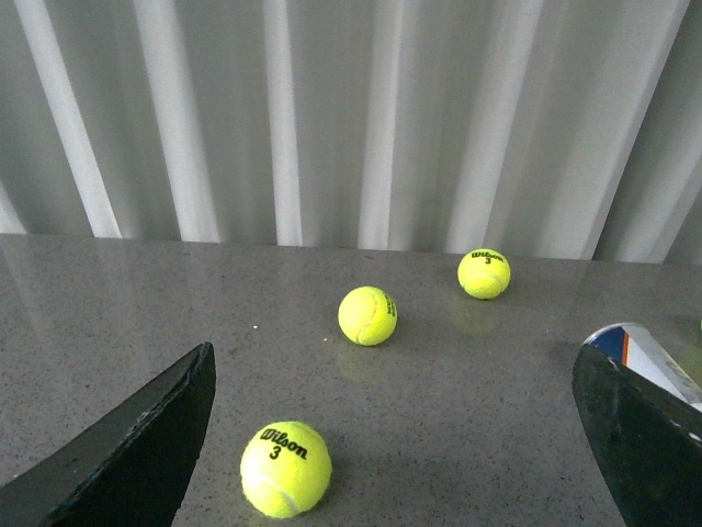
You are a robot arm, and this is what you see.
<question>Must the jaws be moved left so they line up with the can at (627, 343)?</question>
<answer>No</answer>
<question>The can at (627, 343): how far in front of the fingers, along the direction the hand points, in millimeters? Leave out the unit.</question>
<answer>230</answer>
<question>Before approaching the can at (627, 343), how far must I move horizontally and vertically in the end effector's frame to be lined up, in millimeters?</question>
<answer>right by 243, then down by 185</answer>
